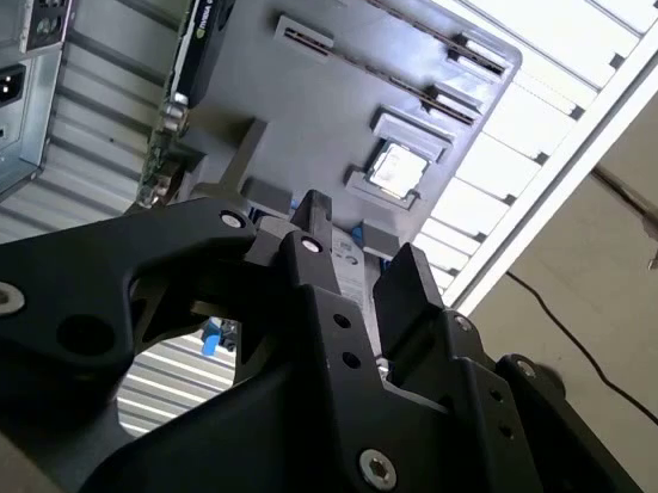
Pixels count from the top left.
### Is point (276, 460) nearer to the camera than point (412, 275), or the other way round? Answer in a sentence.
In the comparison between point (412, 275) and point (276, 460), the closer to the camera is point (276, 460).

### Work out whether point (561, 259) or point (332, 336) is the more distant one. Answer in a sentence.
Given point (561, 259) and point (332, 336), the farther one from the lens is point (561, 259).

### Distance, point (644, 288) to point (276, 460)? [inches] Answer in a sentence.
Going straight from point (644, 288) to point (276, 460) covers 64 inches.

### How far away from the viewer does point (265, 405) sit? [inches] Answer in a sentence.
Along the camera's viewing axis, point (265, 405) is 3 inches out.

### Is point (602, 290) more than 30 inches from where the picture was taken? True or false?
True

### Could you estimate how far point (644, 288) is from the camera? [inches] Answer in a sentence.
Along the camera's viewing axis, point (644, 288) is 55 inches out.

